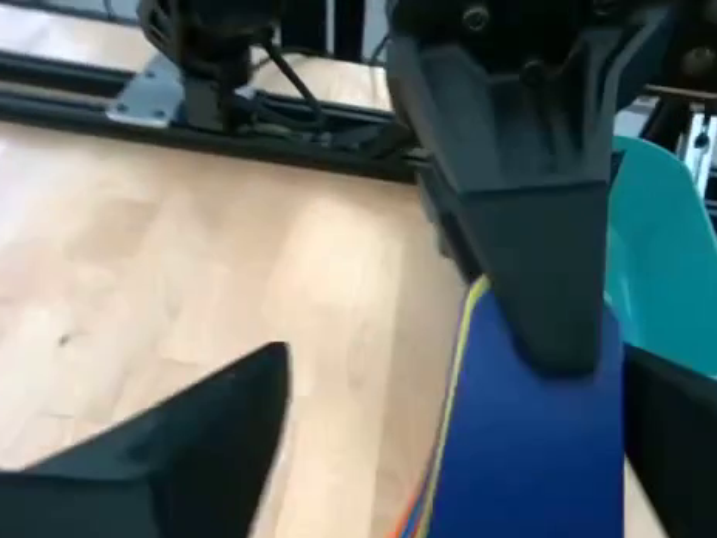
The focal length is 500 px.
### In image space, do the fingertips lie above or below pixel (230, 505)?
above

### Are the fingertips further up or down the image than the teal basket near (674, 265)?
down

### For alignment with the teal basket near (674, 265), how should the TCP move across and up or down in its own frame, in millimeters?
176 millimetres to the right, then 49 millimetres down

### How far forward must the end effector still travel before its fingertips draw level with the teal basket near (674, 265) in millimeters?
227 millimetres

